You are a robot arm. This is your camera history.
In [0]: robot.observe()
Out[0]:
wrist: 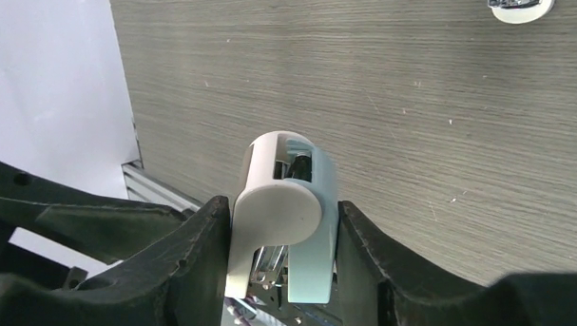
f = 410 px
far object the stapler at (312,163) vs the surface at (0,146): surface at (0,146)
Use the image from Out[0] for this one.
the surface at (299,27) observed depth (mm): 336
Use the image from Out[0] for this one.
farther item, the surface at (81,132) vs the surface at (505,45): surface at (81,132)
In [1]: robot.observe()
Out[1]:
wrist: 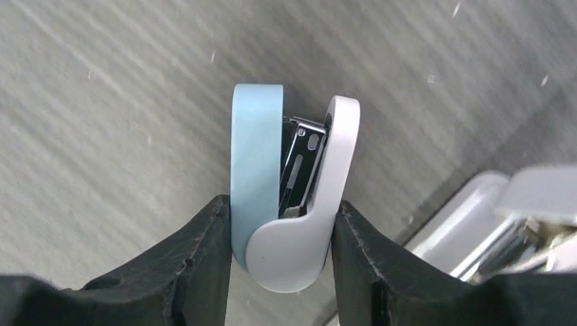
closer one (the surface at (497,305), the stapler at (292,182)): surface at (497,305)
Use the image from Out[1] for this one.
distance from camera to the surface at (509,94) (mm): 148
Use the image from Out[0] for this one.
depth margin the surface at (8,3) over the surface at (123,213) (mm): 373
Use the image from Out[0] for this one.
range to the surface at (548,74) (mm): 219
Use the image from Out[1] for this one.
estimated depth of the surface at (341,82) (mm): 145
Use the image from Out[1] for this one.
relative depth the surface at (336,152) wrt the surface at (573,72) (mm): -24
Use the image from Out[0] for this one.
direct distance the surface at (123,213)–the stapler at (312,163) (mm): 101
